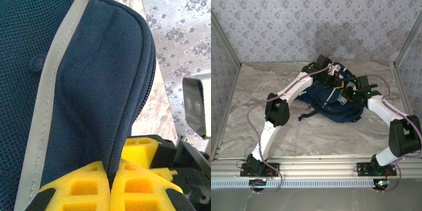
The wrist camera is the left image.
**Question:** What's the as-the-crow-flies distance from point x=108, y=197 to the dark fabric near x=96, y=88? Use centimeters.
**Answer:** Approximately 4.8 cm

**Question:** Please compute the straight-line distance between point x=105, y=19 and point x=19, y=184. Use centimeters.
**Answer:** Approximately 10.0 cm

**Question:** Depth to point x=19, y=184, please. Use centimeters.
**Answer:** Approximately 8.8 cm

**Question:** Determine the distance from point x=210, y=25 to point x=87, y=70. Use centimeters.
**Answer:** Approximately 48.3 cm

**Question:** Work out which of point x=129, y=146 and point x=105, y=19 is closer to the camera.
**Answer:** Point x=105, y=19

**Question:** Please verify whether the lens is less than 17 cm from the dark fabric near x=96, y=88. True or false?
**Answer:** True

